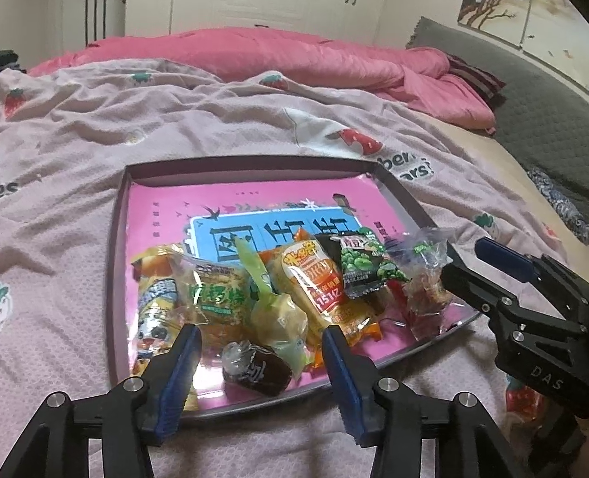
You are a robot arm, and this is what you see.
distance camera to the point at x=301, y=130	0.39 meters
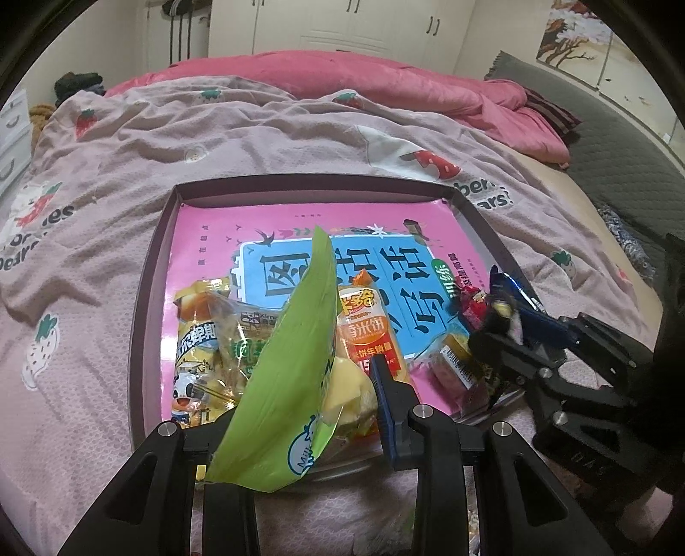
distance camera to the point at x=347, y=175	0.24 meters
